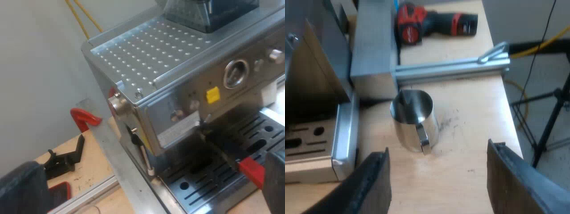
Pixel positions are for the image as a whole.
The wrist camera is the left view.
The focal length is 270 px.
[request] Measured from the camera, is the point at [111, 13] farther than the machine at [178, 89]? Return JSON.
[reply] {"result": true}
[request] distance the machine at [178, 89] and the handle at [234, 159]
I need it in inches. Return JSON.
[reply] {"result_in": 5}
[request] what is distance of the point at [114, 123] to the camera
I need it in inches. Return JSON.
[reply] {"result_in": 31}
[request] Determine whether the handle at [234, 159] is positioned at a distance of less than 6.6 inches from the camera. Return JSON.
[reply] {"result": false}
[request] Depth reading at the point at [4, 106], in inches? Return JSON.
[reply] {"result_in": 36}
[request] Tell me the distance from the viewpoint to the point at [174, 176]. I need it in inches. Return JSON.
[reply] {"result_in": 22}
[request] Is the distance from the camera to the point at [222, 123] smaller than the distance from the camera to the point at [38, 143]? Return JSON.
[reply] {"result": true}
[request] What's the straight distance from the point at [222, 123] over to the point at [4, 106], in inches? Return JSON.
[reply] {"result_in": 28}
